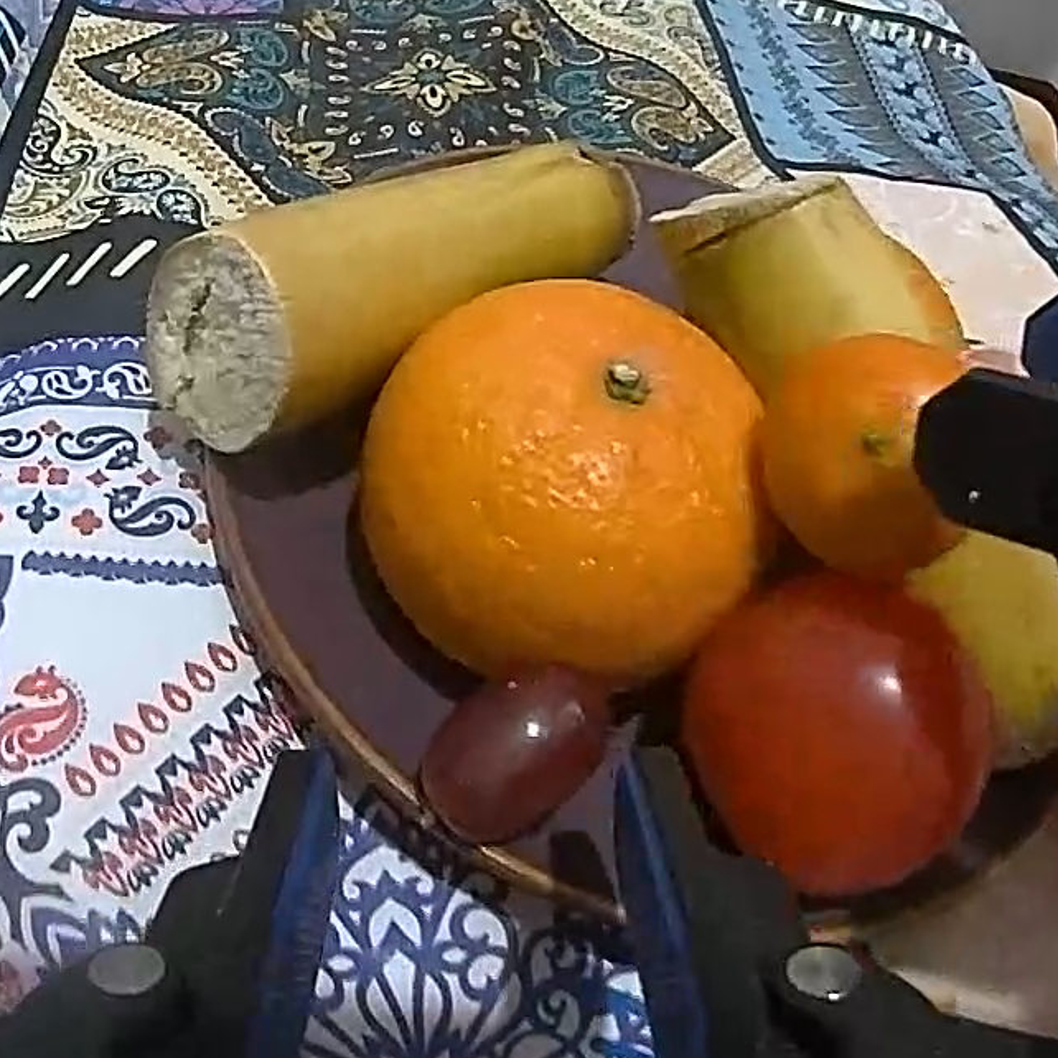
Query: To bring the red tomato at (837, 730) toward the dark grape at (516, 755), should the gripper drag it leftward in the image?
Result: Yes.
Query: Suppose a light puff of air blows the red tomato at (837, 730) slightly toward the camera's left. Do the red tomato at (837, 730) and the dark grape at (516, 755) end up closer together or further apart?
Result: Closer together.
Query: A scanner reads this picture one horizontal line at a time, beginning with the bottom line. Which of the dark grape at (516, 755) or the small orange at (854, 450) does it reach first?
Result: The dark grape.
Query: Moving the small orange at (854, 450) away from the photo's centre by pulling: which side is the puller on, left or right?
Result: Right.
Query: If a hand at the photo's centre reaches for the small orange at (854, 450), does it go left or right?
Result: Right.
